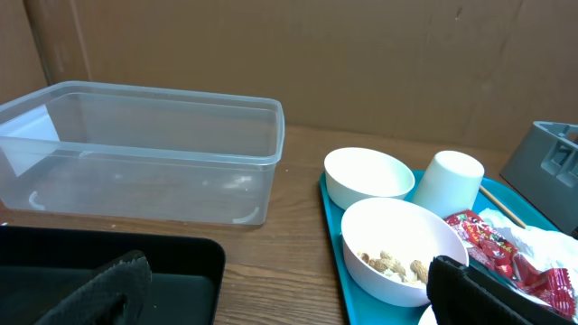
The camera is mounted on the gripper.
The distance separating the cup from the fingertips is 0.316 m.
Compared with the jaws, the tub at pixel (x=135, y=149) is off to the left.
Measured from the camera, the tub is 0.281 m away.
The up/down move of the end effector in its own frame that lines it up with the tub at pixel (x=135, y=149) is 0.039 m down.
